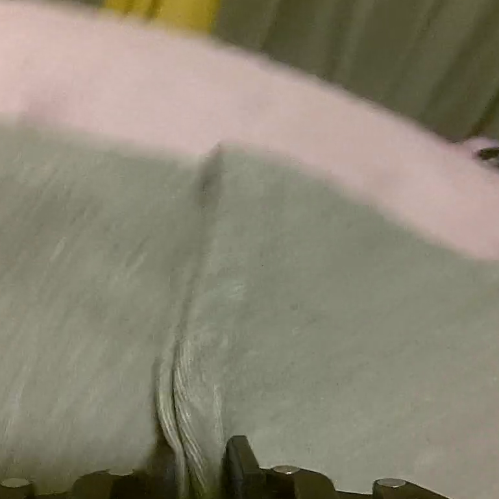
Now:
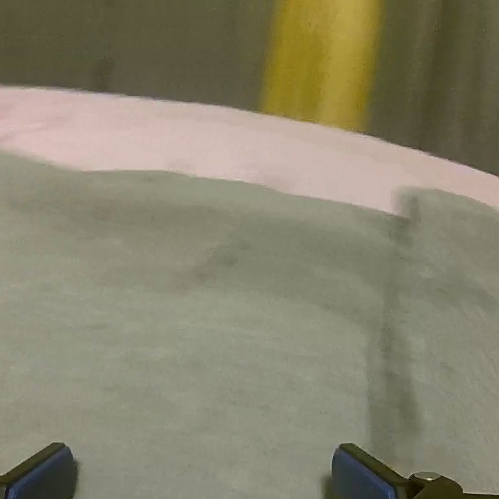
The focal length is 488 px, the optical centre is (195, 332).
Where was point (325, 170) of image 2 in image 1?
[124, 92]
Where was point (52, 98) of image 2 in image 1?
out of view
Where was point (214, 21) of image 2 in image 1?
out of view
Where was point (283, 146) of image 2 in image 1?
[81, 59]
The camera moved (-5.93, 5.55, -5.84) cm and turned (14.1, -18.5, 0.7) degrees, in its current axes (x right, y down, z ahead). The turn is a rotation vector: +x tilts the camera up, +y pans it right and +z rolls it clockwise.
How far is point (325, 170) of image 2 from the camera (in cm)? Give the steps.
Match in image 1: (124, 92)
Lens distortion: too large to triangulate
Estimated depth ~ 40.3 cm
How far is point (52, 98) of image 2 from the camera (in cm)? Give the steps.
Match in image 1: out of view, so can't triangulate
Estimated depth ~ 49.6 cm
